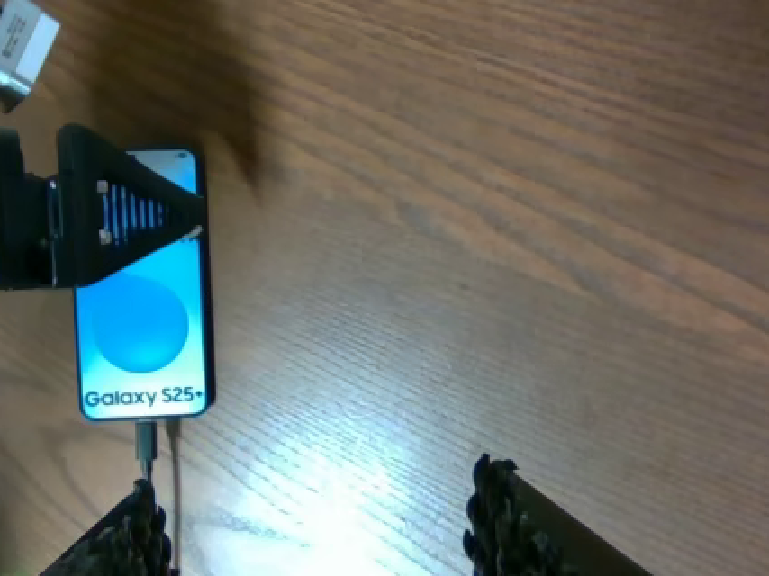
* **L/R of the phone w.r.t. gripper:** left
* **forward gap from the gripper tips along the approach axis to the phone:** 220 millimeters
